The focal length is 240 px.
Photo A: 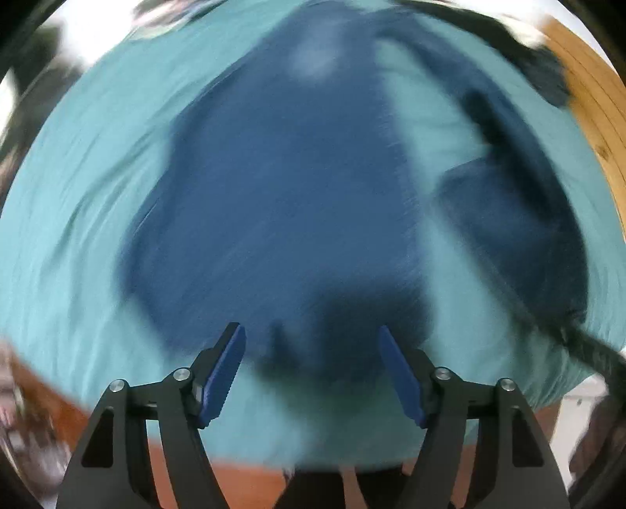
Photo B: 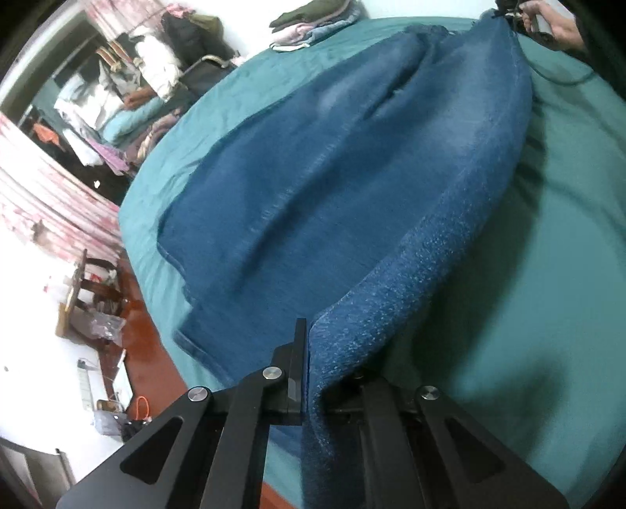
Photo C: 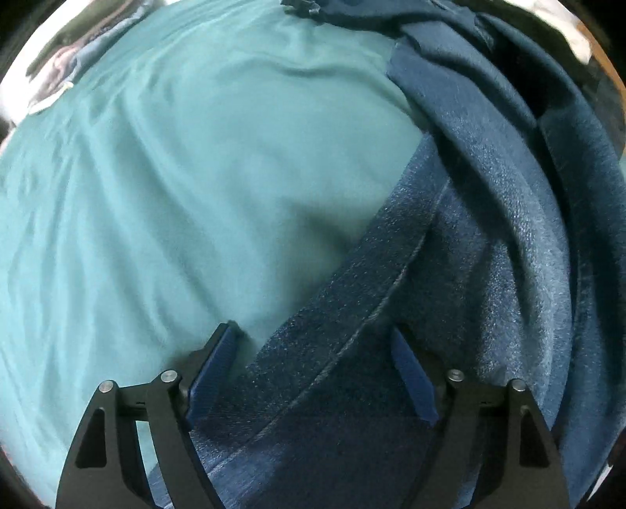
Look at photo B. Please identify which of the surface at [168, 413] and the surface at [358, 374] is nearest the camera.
surface at [168, 413]
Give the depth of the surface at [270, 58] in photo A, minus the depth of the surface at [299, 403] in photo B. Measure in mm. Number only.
114
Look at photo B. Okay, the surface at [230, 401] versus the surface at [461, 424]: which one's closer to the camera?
surface at [461, 424]
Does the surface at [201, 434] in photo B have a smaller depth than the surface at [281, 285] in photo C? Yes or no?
Yes.
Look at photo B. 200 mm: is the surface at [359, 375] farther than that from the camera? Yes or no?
No.
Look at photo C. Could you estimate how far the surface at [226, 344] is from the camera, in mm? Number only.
92
